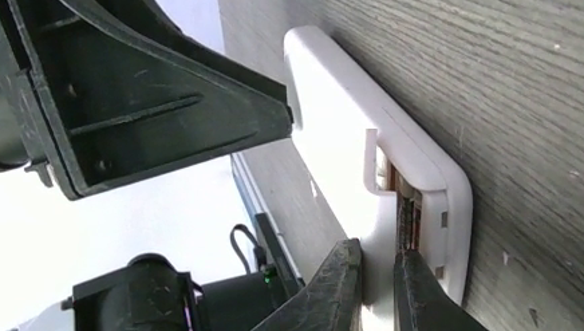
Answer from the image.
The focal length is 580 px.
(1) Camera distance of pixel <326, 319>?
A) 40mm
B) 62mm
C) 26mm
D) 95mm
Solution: D
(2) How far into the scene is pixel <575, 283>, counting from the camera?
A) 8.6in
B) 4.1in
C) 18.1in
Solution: B
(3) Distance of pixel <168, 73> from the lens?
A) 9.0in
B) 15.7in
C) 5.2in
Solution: A
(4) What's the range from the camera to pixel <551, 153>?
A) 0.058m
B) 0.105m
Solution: B
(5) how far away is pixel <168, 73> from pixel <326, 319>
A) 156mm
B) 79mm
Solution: A
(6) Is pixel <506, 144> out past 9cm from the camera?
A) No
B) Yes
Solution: B
